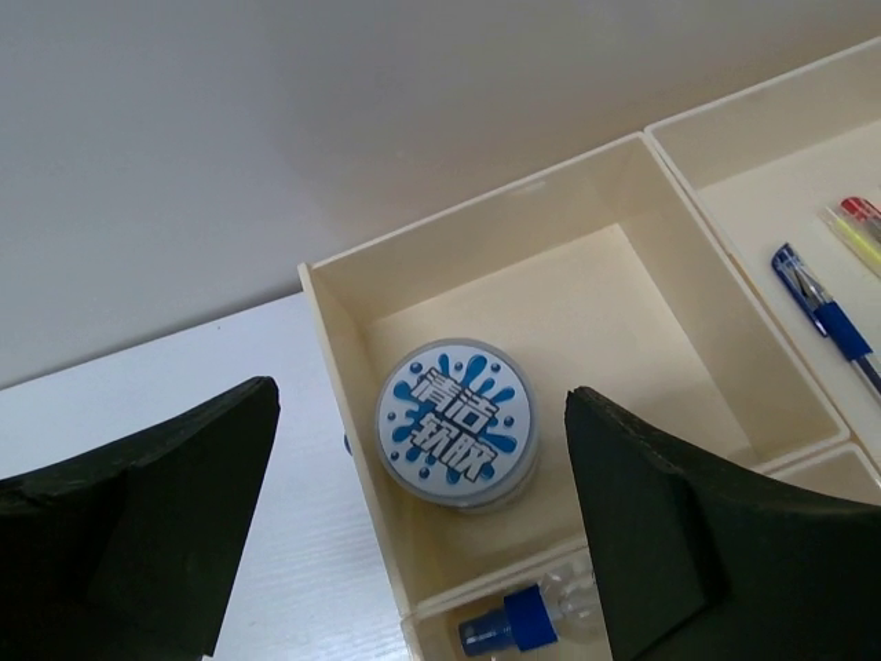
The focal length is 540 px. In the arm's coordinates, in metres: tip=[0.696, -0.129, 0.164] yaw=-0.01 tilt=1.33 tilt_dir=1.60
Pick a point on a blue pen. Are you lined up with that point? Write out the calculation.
Blue pen: at (815, 302)
Where the gripper would land, going straight down: (447, 446)
Offset right in the picture ≈ 0.173 m
Offset up in the picture ≈ 0.080 m
Picture right, in the arm's axes = (cos(yaw), sin(yaw)) = (cos(-0.01), sin(-0.01)) = (1.000, -0.010)
Picture up, in the arm's axes = (-sin(yaw), cos(yaw)) = (0.010, 1.000)
Move = offset right × picture right + offset up × picture up = 0.173 × (1.000, -0.010) + 0.080 × (0.010, 1.000) = (0.174, 0.078) m
Target = tip + move = (0.696, -0.129) + (0.174, 0.078) = (0.870, -0.051) m
Length of the move = √(0.174² + 0.078²) = 0.191 m
Lined up (within 0.02 m)? 0.191 ≥ 0.02, so no
